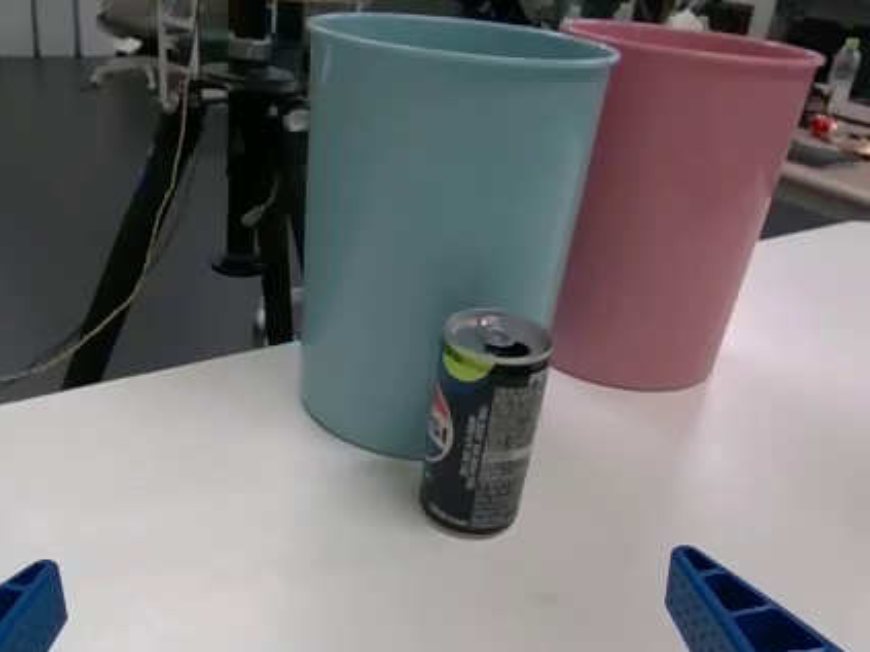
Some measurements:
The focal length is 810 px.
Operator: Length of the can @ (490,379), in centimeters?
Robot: 11.3 centimeters
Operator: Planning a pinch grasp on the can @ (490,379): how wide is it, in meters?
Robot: 0.050 meters
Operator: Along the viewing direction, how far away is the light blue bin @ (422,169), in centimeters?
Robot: 38.1 centimeters
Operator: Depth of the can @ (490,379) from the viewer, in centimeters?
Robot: 36.4 centimeters
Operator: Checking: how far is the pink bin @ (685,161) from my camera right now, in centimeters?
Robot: 47.9 centimeters
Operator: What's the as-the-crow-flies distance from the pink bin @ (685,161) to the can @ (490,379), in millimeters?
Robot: 216 millimeters
